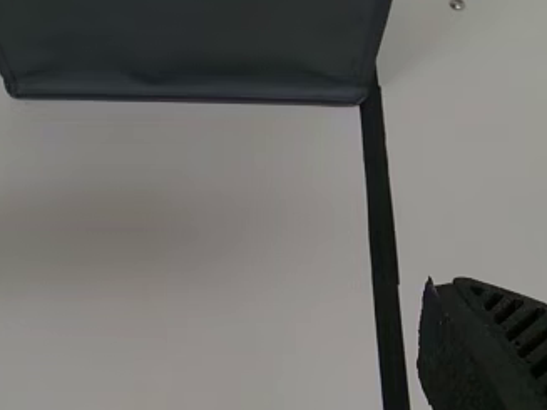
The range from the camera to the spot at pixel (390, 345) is 45.5 centimeters.
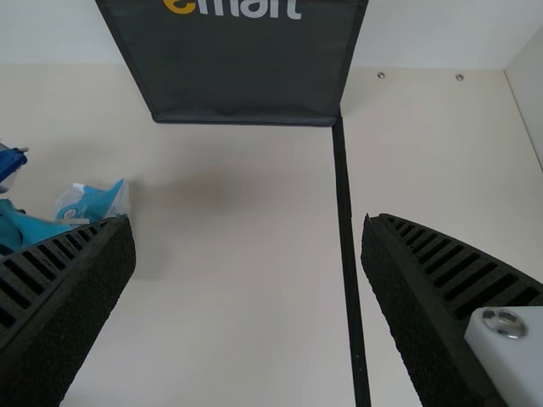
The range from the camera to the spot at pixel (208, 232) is 46.1 centimeters.
